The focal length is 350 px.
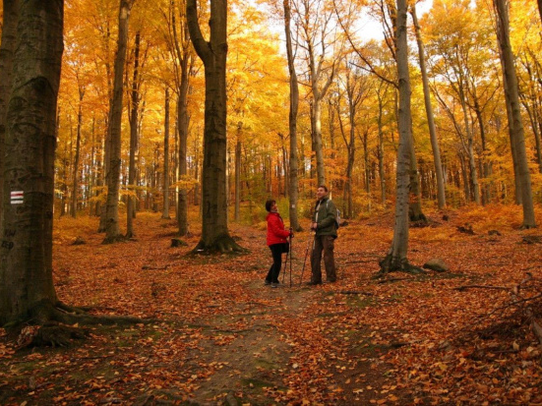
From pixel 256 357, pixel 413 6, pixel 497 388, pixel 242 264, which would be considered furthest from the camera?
pixel 413 6

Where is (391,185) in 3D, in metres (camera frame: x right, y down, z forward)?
(14.48, -2.13, 42.08)

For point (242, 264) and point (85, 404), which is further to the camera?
point (242, 264)

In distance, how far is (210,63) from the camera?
11.1 m

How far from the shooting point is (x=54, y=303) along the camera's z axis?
459 centimetres

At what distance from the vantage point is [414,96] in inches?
1026

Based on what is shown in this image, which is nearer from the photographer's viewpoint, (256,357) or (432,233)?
(256,357)

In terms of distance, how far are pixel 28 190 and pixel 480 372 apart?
510 centimetres

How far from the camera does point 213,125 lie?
1106 centimetres

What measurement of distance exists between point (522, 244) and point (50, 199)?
37.2 ft

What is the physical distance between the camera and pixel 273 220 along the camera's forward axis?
25.6 feet

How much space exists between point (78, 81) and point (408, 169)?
1895 cm

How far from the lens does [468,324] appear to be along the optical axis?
12.9ft

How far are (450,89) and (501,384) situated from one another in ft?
83.4

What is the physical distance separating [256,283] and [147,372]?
453 centimetres

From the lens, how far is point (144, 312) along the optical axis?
564cm

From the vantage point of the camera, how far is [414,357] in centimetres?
356

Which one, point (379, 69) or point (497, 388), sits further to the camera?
point (379, 69)

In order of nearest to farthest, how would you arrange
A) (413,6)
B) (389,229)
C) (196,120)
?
(413,6) < (389,229) < (196,120)

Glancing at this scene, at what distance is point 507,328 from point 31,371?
4.57 metres

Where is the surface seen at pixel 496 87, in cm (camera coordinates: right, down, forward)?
(1418, -730, 2185)

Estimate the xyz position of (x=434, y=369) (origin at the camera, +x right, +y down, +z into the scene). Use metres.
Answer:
(1.50, 1.52, 3.19)

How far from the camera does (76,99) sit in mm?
23953
